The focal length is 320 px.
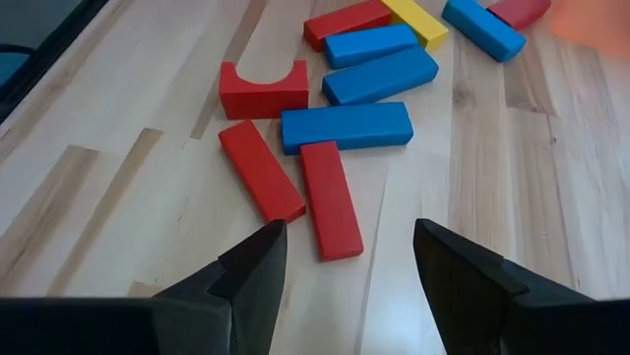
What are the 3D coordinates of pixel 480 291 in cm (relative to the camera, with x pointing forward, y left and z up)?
(6.8, -3.4, -2.4)

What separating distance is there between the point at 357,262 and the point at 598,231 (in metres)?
0.162

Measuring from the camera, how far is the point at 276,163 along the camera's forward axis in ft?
0.668

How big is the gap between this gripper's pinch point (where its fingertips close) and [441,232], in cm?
3.0

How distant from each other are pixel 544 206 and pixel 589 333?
20.6 cm

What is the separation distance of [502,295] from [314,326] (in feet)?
0.435

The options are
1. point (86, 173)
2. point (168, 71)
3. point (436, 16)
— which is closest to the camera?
point (86, 173)

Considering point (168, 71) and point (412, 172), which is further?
point (168, 71)

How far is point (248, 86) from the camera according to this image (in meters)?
0.218

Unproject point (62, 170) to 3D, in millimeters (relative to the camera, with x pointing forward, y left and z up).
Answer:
(211, 173, 6)

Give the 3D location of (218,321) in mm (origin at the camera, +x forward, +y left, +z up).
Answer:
(53, 17, -24)

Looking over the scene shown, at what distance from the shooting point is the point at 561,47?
290 mm

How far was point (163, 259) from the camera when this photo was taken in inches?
7.37

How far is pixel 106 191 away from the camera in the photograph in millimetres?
205

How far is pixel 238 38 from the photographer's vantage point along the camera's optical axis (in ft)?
0.909

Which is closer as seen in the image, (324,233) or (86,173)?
(324,233)

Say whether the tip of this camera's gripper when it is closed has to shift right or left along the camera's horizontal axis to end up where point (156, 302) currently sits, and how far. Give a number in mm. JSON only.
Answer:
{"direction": "left", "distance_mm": 30}

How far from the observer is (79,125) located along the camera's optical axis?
0.228 metres

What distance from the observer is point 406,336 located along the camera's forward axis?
0.569ft

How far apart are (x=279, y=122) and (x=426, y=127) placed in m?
0.111

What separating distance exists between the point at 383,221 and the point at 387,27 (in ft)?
0.550

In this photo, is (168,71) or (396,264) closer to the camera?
(396,264)

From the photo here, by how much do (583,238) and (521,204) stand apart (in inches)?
1.64

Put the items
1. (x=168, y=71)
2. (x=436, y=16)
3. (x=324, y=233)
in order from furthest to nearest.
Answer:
(x=436, y=16) → (x=168, y=71) → (x=324, y=233)

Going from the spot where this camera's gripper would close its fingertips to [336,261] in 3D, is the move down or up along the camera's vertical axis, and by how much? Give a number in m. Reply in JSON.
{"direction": "down", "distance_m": 0.031}

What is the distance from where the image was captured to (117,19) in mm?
281

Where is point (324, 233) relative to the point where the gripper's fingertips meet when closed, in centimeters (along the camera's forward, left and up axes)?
(7.6, 0.9, -1.2)
